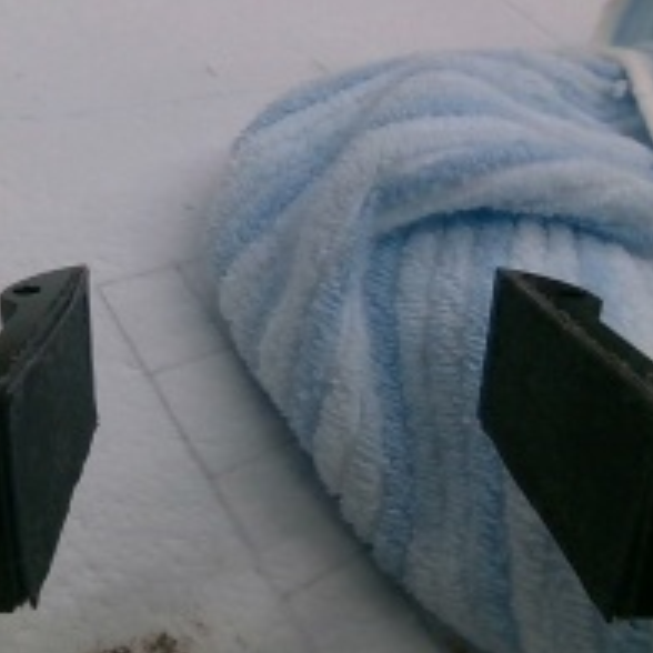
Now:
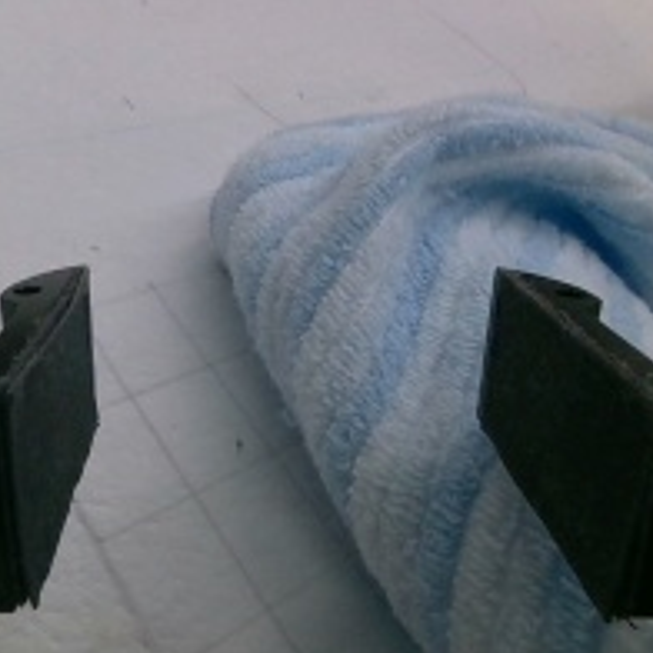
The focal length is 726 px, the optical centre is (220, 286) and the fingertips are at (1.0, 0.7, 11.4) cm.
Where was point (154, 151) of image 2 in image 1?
[238, 118]
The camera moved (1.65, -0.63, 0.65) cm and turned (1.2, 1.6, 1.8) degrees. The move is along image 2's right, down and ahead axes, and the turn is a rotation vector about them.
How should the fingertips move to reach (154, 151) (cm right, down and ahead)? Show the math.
Match in image 1: (238, 118)
Lens distortion: small
With the camera's turn undone = (238, 118) rotated by (-1.2, -1.6, -1.8) degrees = (213, 134)
Parallax in x = 213 - 154 = 59 px
Pixels from centre = 213 - 220 = -7 px
Depth = (focal length × move right - pixels from centre × move ahead) / parallax = (726 × 1.65 - (-7) × 0.65) / 59 = (1197.9 - (-4.55)) / 59 = 1202.45 / 59 = 20.4 cm
Right of the camera = (x - centre x) × depth / focal length = (154 - 220) × 20.4 / 726 = -1.9 cm
Down from the camera = (y - centre y) × depth / focal length = (151 - 286) × 20.4 / 726 = -3.8 cm
Offset = (right, down, depth) - fingertips = (-1.9, -3.8, 20.4) - (1.0, 0.7, 11.4) = (-2.9, -4.5, 9.0) cm
Between the fingers? no
